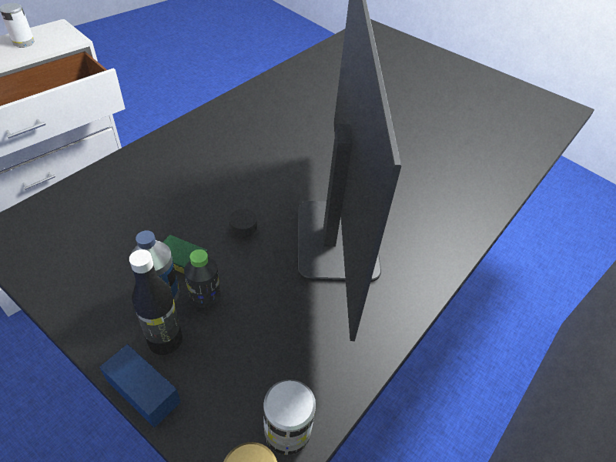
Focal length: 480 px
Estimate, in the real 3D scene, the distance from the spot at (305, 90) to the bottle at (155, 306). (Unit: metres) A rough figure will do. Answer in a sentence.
Measured point to point, the spot at (305, 90) and the bottle at (155, 306) are 0.91 m apart.
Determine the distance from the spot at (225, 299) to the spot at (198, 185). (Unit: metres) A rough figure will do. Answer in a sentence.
The spot at (225, 299) and the spot at (198, 185) sit about 0.33 m from each other.
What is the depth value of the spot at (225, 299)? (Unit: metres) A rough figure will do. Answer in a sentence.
The distance from the camera to the spot at (225, 299) is 0.93 m.
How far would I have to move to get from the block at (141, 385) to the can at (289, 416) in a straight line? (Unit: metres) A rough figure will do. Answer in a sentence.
A string stretched from the block at (141, 385) to the can at (289, 416) would measure 0.25 m.
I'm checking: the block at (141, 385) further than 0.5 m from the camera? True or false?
True
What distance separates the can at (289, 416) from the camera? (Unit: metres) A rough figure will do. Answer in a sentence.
Along the camera's viewing axis, the can at (289, 416) is 0.67 m out.
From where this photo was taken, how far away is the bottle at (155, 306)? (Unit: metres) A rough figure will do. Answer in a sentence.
The image puts the bottle at (155, 306) at a depth of 0.74 m.
